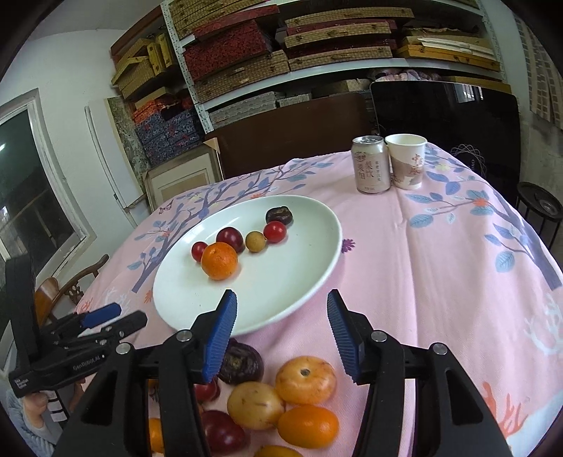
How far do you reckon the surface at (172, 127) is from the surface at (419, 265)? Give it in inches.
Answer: 59.2 inches
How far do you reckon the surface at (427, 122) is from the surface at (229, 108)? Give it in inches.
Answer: 40.7 inches
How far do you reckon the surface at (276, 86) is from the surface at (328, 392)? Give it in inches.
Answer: 50.9 inches
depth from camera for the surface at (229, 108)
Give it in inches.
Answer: 41.9 inches
